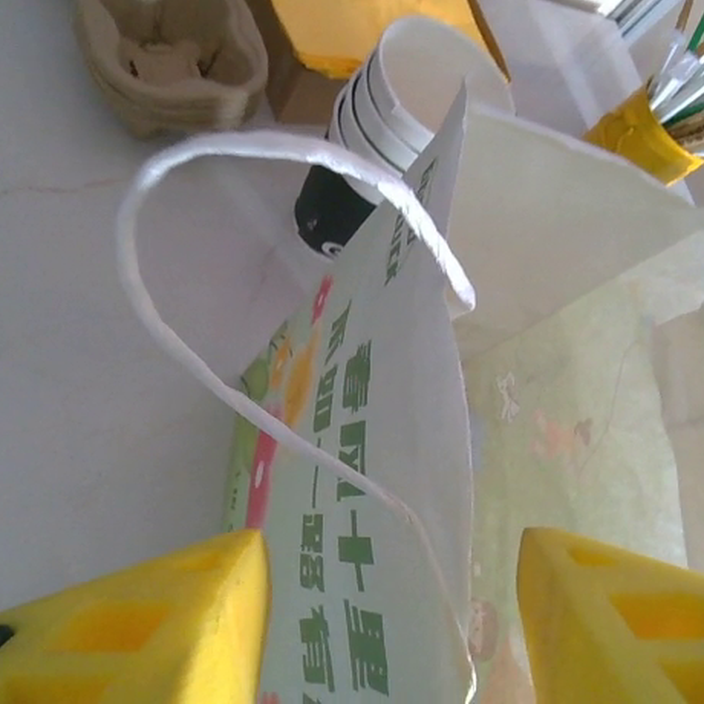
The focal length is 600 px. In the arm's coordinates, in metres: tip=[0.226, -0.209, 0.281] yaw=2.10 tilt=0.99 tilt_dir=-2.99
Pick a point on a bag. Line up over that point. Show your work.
Bag: at (343, 528)
Where the gripper would land: (138, 602)
Offset right in the image ≈ 0.015 m
Offset up in the image ≈ 0.012 m
Image right, in the arm's axes = (cos(yaw), sin(yaw)) = (cos(2.10), sin(2.10)) = (-0.505, 0.863)
Image up, in the arm's axes = (-sin(yaw), cos(yaw)) = (-0.863, -0.505)
Move = offset right × image right + offset up × image up = 0.015 × (-0.505, 0.863) + 0.012 × (-0.863, -0.505) = (-0.018, 0.007) m
Goal = tip + move = (0.226, -0.209) + (-0.018, 0.007) = (0.208, -0.202) m
Length of the move = √((-0.018)² + 0.007²) = 0.019 m
Already lined up (within 0.02 m)? 0.019 < 0.02, so yes
